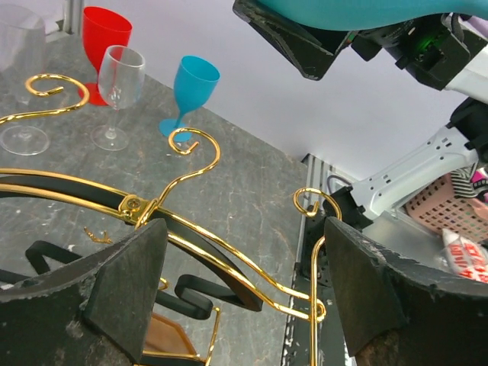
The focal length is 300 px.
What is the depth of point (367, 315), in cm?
9.2
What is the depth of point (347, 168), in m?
0.891
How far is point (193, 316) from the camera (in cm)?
22.4
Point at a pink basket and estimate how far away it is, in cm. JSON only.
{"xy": [435, 207], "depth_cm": 84.0}
